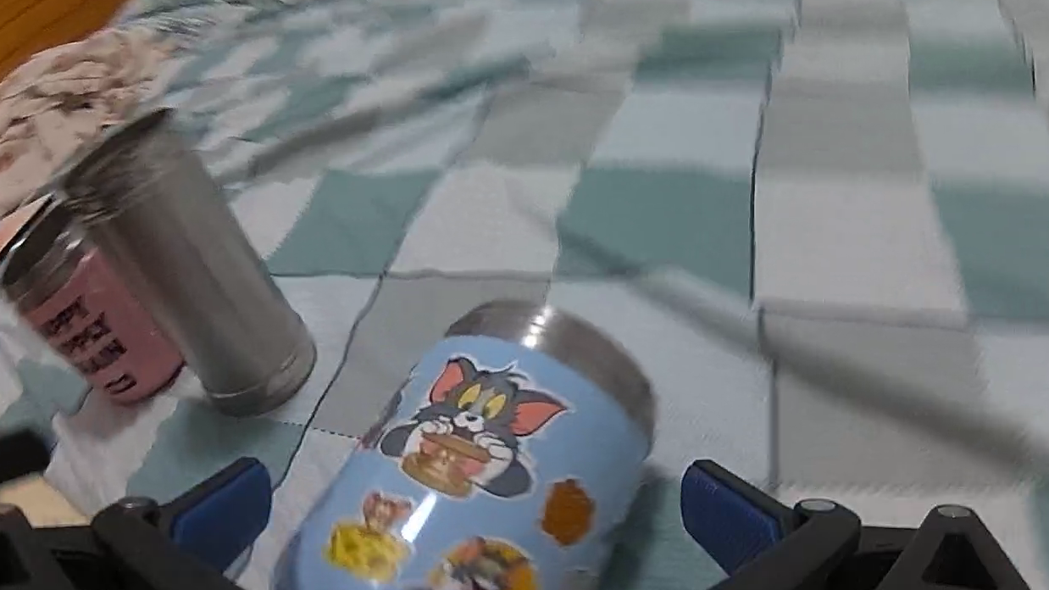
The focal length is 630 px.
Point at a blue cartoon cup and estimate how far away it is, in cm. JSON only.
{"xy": [474, 515], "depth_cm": 14.3}
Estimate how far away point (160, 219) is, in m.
0.232
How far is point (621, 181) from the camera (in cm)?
34.1
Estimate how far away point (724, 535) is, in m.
0.112
